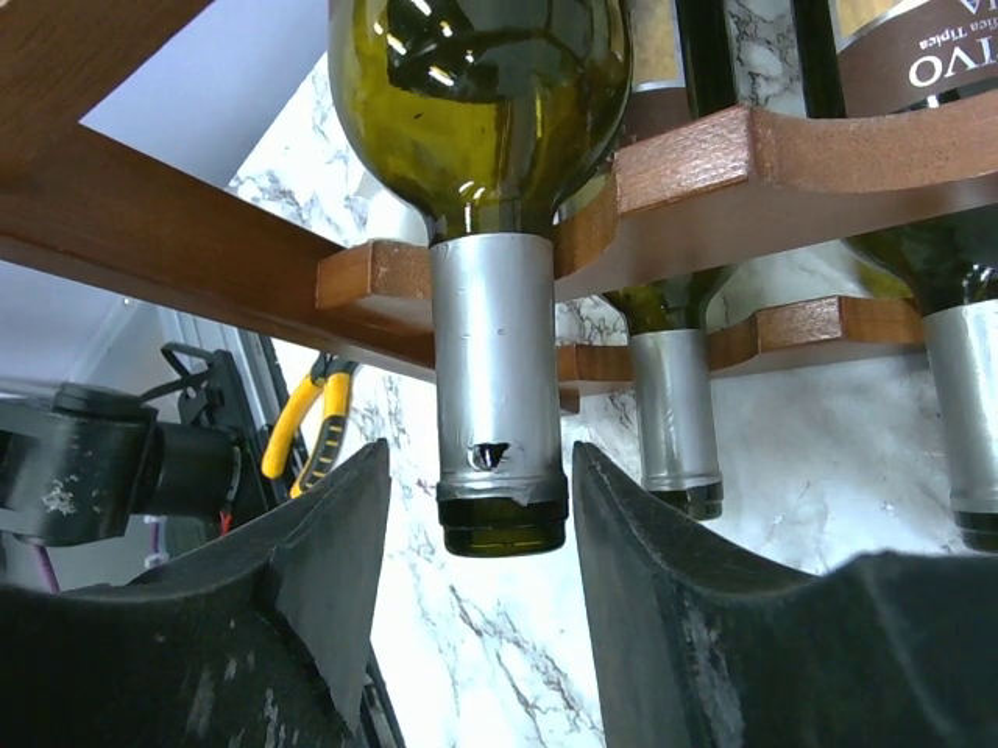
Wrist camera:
Q: Scanning the gripper right-to-left across the camera view, does it line up with the olive wine bottle at pixel 663,312 before or after crossing where it is now? Return JSON.
A: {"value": "before"}
Q: If the olive wine bottle at pixel 663,312 were moved across to the opposite side of the gripper, which way would it go in the image, right or left? Return JSON.
A: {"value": "left"}
